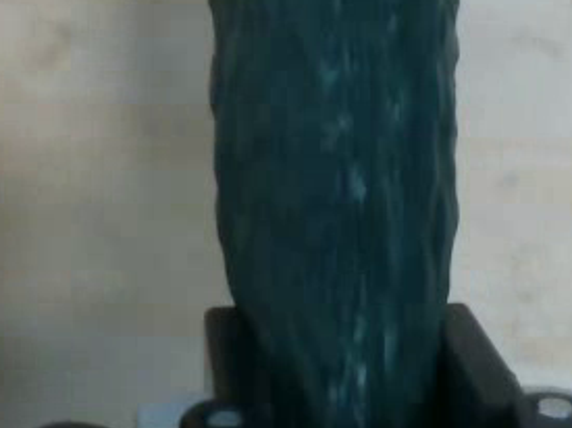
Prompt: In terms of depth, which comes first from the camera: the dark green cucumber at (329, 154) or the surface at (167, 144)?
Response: dark green cucumber at (329, 154)

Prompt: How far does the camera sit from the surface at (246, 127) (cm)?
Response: 17.9

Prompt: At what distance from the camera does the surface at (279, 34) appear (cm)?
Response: 17.8

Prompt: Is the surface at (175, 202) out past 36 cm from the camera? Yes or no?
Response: No

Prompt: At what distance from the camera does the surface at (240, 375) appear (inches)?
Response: 6.7

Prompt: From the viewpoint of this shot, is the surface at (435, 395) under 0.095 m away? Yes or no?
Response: No

